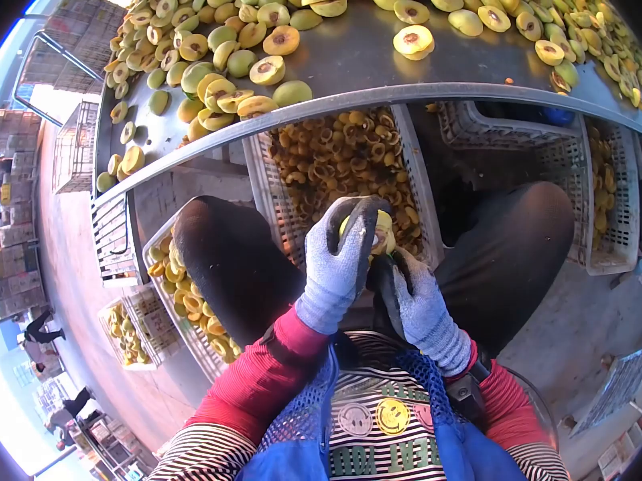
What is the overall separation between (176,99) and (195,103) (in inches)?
4.41

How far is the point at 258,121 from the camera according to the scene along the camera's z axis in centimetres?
30.1

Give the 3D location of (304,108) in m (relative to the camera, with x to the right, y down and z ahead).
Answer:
(-0.021, -0.169, 0.283)

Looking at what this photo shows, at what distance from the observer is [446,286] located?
313 mm

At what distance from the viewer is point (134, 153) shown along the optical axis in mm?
402

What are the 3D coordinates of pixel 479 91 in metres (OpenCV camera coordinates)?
(0.201, -0.192, 0.223)

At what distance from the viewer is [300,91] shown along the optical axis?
1.014 feet

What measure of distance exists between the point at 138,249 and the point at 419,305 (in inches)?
42.20

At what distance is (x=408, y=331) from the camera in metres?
0.223

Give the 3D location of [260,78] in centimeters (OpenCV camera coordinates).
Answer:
(-9.3, -25.1, 31.2)

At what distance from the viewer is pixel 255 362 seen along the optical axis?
251 mm

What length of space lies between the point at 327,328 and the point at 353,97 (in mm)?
270

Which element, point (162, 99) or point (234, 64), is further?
point (162, 99)

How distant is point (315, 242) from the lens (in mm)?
232

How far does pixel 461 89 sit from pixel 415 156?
0.193 m

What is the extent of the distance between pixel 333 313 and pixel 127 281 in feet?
4.840

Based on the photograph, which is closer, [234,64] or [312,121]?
[234,64]

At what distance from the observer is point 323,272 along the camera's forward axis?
0.224m

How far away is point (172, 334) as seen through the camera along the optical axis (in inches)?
36.76

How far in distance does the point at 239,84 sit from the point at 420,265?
1.350 ft
